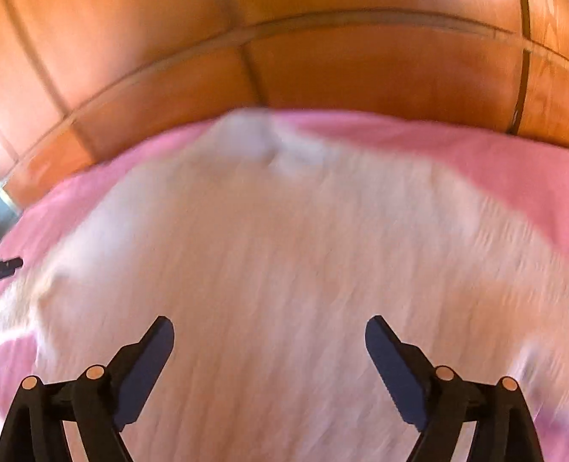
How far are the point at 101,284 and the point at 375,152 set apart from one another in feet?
1.031

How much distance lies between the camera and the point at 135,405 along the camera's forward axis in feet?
0.199

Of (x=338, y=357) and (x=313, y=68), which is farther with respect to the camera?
(x=313, y=68)

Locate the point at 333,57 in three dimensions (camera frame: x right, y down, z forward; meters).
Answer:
(0.070, -0.237, 0.295)

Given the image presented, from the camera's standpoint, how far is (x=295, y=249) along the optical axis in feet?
0.629

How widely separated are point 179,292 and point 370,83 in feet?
1.149

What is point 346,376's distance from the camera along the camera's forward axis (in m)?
0.129

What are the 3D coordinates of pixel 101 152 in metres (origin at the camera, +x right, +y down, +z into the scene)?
(-0.410, -0.188, 0.468)

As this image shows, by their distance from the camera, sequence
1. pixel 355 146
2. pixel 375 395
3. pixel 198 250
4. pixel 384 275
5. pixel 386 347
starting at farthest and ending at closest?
1. pixel 355 146
2. pixel 198 250
3. pixel 384 275
4. pixel 375 395
5. pixel 386 347

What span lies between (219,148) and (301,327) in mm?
211

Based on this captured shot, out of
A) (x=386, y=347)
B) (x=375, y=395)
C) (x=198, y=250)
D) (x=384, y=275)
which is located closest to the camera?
(x=386, y=347)

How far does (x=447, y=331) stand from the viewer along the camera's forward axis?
13.1 centimetres

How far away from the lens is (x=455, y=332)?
0.128 m

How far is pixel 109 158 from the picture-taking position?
1.571ft

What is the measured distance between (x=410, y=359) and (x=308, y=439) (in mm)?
83

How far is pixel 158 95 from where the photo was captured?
1.219 feet

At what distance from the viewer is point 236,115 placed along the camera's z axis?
0.282 meters

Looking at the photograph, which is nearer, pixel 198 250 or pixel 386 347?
pixel 386 347

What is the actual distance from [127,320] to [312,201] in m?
0.187

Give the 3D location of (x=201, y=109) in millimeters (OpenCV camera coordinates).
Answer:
(-134, -206, 389)

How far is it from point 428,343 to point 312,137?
0.247 meters

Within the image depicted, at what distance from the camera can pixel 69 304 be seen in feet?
0.686

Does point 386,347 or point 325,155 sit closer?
point 386,347
